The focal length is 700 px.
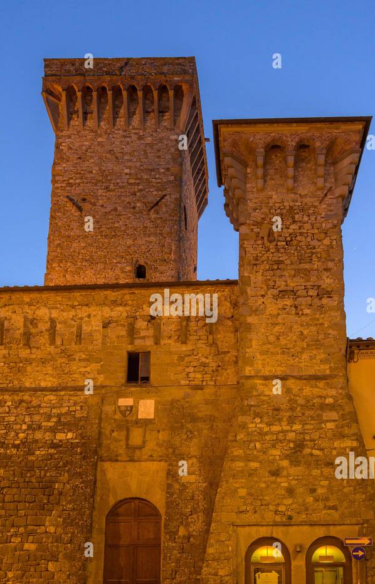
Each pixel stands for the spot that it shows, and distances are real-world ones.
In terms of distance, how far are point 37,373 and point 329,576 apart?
9162 mm

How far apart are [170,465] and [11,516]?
13.8 ft

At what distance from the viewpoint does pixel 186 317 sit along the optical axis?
1910 cm

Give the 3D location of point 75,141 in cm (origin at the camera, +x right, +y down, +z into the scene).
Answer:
(-474, -637, 3019)

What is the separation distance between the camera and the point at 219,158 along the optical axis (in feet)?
67.0

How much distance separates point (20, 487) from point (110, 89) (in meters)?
18.2

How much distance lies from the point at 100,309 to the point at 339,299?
650cm

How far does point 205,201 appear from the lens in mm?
37212

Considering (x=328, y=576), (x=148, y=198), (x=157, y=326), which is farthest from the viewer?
(x=148, y=198)

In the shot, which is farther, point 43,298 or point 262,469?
point 43,298

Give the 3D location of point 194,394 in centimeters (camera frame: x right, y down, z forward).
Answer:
(19, 270, 1835)

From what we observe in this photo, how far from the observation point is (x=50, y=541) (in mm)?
16948

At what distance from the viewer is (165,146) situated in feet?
97.7

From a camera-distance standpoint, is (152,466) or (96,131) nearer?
(152,466)

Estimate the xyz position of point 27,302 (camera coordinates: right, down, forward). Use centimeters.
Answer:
(-451, 31, 1985)

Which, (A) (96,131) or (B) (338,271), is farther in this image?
(A) (96,131)

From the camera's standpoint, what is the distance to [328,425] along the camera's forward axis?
17.0m

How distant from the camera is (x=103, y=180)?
96.3 ft

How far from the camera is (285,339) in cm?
1799

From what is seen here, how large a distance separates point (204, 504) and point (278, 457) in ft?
7.06

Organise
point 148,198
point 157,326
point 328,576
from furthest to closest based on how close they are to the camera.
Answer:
point 148,198, point 157,326, point 328,576

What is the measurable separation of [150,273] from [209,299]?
346 inches

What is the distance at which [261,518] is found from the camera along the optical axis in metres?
16.1
